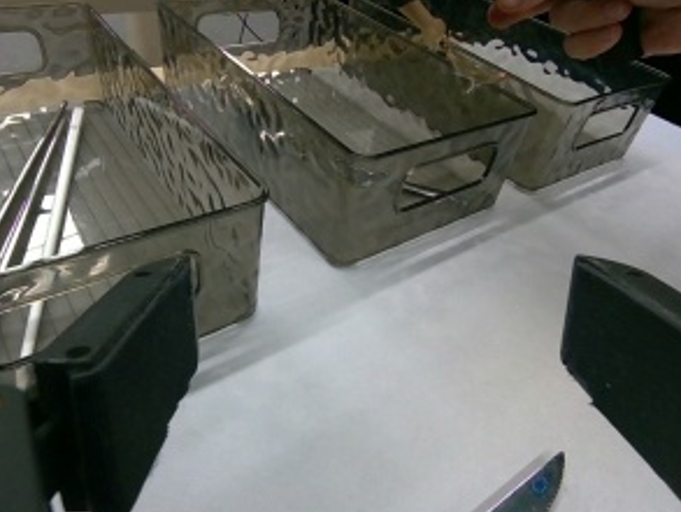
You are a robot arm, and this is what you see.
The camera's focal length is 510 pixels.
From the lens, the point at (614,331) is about 8.5 cm away.
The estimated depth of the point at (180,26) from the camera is 36.2 cm.
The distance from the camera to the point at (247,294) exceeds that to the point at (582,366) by 15.2 cm.
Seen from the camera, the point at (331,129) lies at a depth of 42.2 cm.
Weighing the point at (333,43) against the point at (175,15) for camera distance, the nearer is the point at (175,15).
